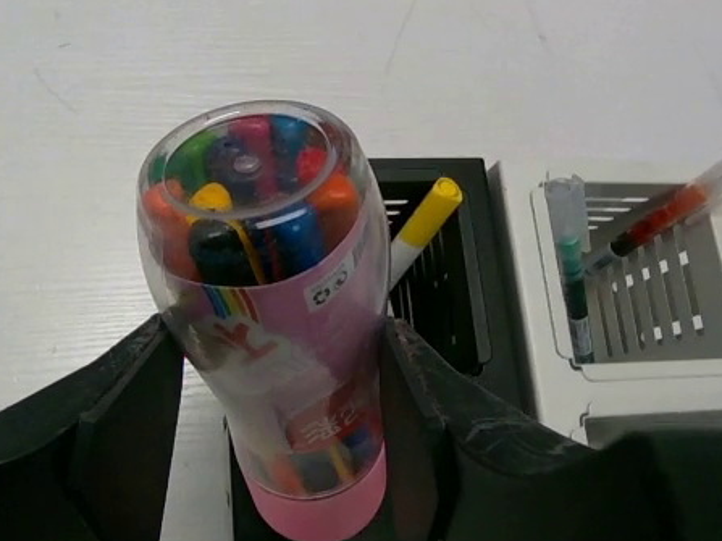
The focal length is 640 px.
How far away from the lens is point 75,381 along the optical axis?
0.319 feet

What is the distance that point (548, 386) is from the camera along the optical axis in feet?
0.779

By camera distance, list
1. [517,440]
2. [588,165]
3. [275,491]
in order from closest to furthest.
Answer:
[517,440], [275,491], [588,165]

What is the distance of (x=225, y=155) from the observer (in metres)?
0.122

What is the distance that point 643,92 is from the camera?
45.7 cm

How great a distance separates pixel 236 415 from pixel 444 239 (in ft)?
0.453

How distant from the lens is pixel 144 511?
0.342 feet

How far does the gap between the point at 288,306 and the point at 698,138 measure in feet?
1.411

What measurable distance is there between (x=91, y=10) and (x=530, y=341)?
33.2 cm

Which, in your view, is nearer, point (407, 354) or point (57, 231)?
point (407, 354)

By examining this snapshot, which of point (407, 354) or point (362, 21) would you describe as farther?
point (362, 21)

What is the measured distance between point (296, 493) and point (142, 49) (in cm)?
31.6

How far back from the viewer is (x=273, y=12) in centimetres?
41.0

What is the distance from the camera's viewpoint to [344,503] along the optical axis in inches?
6.81

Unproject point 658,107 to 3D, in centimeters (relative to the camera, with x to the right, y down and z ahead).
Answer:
(20.6, -11.3, 45.6)

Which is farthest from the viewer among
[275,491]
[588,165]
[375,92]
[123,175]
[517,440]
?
[375,92]

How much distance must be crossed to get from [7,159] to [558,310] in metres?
0.304

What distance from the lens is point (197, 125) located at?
0.129 m

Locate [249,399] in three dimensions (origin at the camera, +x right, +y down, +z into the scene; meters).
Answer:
(-0.024, 0.028, 0.136)

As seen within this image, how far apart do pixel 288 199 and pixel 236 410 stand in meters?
0.056

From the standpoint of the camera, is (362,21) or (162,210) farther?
(362,21)

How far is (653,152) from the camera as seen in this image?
44.3cm

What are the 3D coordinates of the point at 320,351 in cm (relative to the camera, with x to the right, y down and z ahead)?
(-0.8, 1.6, 12.8)
